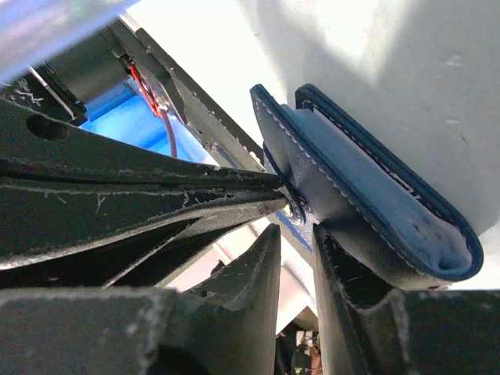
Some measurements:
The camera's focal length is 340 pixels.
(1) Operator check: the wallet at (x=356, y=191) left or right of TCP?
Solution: right
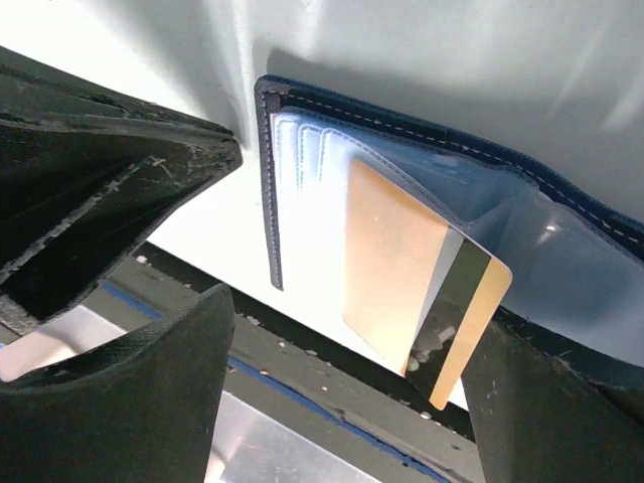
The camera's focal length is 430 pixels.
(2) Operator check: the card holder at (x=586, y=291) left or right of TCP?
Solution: right
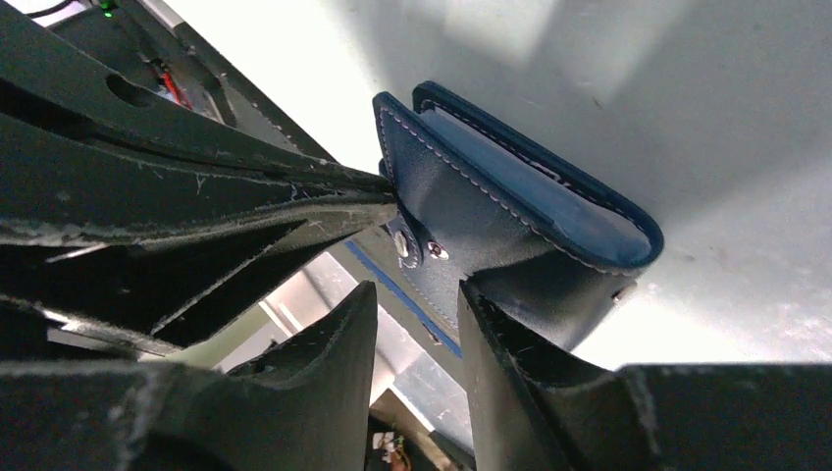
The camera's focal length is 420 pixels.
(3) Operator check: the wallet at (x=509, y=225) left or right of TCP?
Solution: right
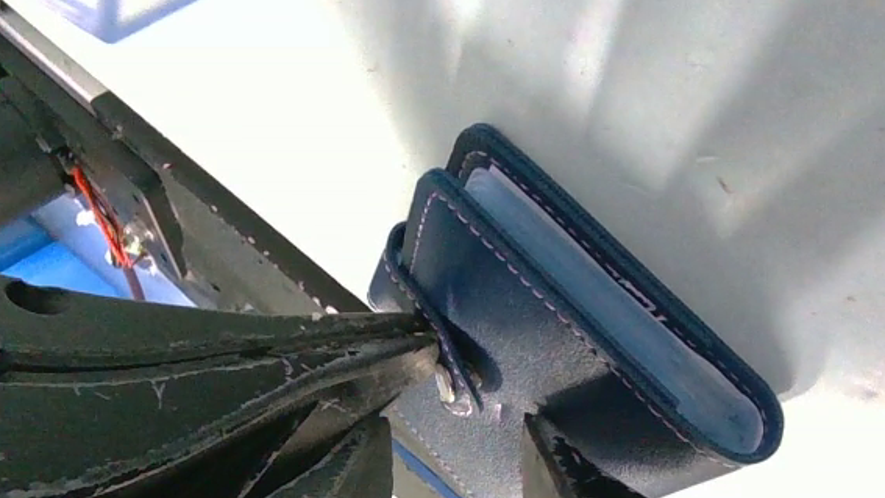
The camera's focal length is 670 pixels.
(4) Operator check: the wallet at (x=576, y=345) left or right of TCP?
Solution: right
